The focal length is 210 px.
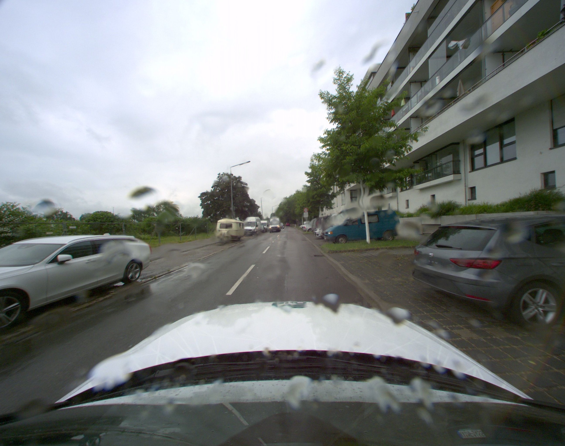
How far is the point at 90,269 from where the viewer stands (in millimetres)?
5006

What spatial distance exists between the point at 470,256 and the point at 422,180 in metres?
18.7

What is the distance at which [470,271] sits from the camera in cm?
291

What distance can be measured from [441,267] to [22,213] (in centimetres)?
2181

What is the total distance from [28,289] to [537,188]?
16704mm

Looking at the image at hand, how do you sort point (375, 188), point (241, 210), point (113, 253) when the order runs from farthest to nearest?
point (241, 210) → point (375, 188) → point (113, 253)

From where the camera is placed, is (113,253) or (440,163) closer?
(113,253)

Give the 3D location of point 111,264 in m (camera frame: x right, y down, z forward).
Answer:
(-4.66, 1.13, 5.63)

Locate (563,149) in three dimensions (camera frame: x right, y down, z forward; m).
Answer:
(12.40, -3.20, 9.45)

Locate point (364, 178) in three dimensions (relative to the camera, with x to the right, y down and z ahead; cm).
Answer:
(369, -201, 996)

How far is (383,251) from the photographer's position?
9.32 metres

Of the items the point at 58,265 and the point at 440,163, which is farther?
the point at 440,163

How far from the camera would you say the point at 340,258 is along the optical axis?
27.2 feet

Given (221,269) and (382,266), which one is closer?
(382,266)

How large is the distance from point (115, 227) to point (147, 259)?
19811mm

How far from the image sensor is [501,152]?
12.3 metres

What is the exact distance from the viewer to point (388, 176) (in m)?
10.0

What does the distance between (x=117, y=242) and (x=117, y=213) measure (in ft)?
78.0

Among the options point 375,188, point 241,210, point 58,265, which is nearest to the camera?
point 58,265

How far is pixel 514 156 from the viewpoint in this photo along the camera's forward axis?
11661mm

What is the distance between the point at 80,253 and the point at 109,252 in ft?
2.86

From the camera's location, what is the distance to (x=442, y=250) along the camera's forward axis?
11.0ft

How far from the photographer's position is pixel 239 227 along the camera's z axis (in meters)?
20.6
